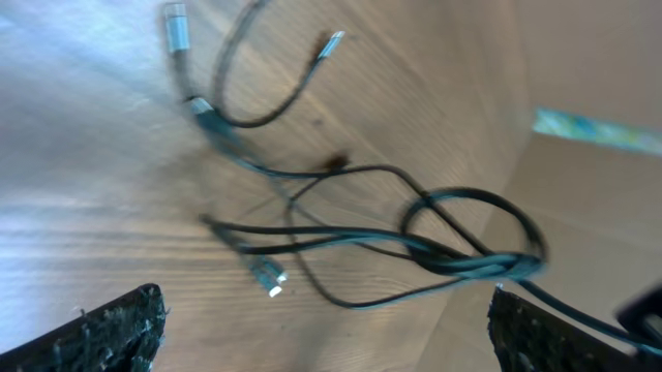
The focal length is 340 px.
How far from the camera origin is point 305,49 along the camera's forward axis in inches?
12.25

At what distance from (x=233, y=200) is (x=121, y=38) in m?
0.154

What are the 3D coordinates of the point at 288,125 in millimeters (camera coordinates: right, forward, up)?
(-43, 328, 59)

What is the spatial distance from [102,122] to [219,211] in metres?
0.119

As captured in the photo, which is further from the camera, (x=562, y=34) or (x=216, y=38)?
(x=562, y=34)

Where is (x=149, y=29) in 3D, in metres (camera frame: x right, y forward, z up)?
(-0.121, 0.220, 0.104)

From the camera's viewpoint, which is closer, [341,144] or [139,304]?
[139,304]

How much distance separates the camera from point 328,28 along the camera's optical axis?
0.321 metres

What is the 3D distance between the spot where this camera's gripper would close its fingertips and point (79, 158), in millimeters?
211

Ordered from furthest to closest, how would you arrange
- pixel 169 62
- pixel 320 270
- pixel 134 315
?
pixel 320 270 → pixel 169 62 → pixel 134 315

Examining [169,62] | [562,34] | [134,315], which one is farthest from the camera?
[562,34]

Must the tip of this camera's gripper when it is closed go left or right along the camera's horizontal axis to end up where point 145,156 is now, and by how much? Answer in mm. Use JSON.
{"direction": "left", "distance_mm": 136}

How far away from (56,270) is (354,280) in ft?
1.233

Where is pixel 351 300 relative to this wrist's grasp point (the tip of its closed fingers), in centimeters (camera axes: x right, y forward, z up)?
(3.1, 43.5, -14.6)

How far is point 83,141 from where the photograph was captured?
0.215m

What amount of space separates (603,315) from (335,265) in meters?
0.671

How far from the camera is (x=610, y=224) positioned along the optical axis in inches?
30.46

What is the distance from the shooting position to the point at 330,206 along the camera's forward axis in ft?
1.363

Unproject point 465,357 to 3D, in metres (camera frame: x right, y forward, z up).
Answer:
(0.344, 0.858, -0.439)

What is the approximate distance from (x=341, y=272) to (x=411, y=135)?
0.728ft

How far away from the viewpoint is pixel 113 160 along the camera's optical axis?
231mm

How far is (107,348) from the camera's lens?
7.2 cm

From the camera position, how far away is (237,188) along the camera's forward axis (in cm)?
31.1

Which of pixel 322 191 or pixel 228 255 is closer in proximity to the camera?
pixel 228 255

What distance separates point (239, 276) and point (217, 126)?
161 millimetres

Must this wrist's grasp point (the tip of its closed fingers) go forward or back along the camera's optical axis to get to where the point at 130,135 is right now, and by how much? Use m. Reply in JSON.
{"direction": "forward", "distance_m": 0.139}

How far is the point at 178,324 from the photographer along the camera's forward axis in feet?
1.036
